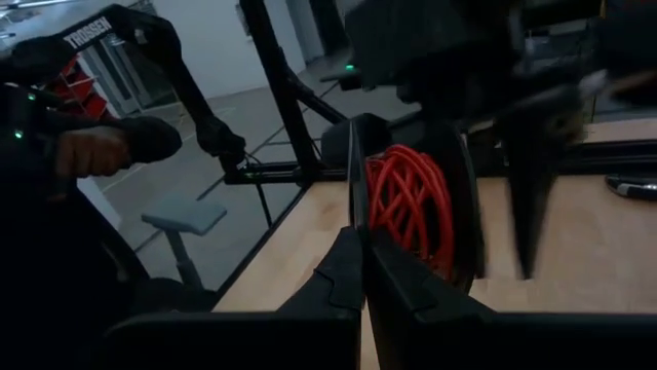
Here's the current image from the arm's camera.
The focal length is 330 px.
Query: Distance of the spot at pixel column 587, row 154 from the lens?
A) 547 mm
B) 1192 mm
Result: A
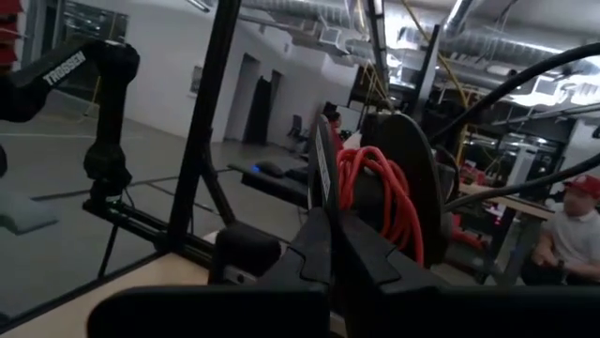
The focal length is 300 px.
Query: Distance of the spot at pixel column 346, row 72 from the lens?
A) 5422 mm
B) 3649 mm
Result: A
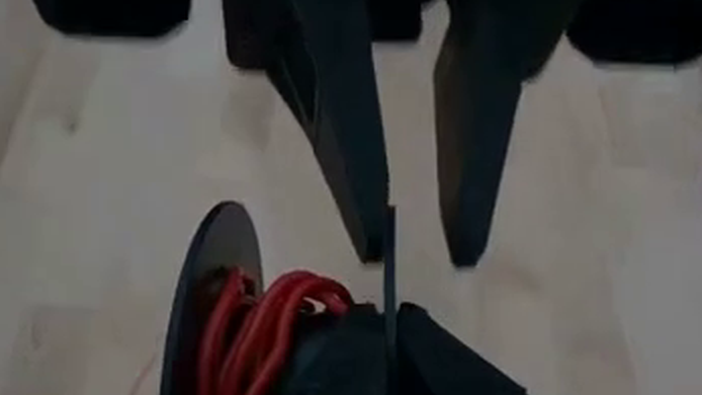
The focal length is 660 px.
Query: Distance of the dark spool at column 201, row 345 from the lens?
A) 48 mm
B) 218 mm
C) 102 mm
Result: C
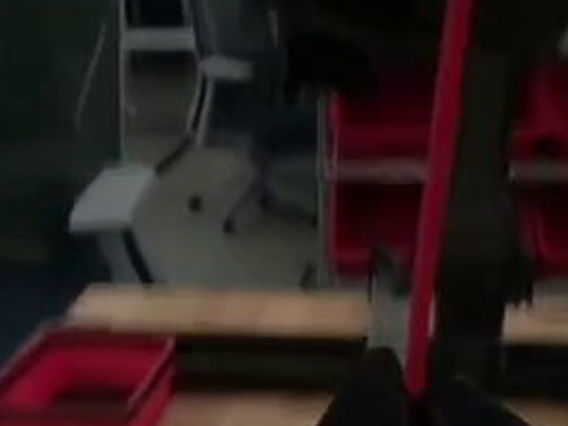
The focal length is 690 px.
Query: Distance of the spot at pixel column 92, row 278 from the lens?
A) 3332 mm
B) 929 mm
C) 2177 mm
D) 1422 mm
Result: D
